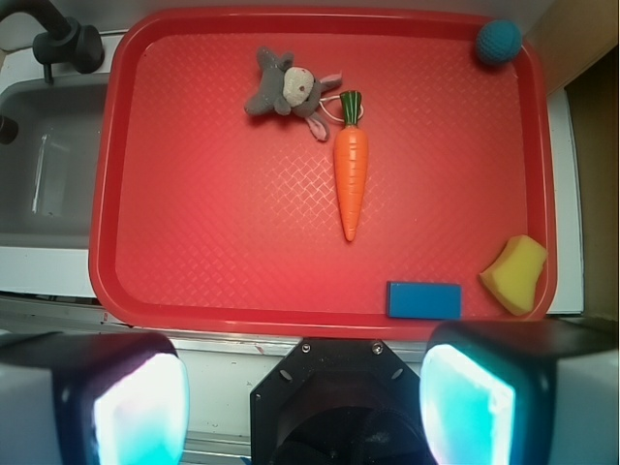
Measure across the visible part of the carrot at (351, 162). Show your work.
Real size ≈ 13.6 cm
Opposite edges: (351, 91), (351, 240)
Size in the image = 240 - 91 = 149 px
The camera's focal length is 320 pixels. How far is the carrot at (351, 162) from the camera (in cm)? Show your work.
Distance = focal length * real size / size in the image = 320 * 13.6 / 149 = 29.2 cm
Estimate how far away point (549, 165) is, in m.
0.272
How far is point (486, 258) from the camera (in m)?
0.282
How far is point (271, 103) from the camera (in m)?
0.286
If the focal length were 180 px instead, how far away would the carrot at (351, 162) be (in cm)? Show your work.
Distance = focal length * real size / size in the image = 180 * 13.6 / 149 = 16.4 cm
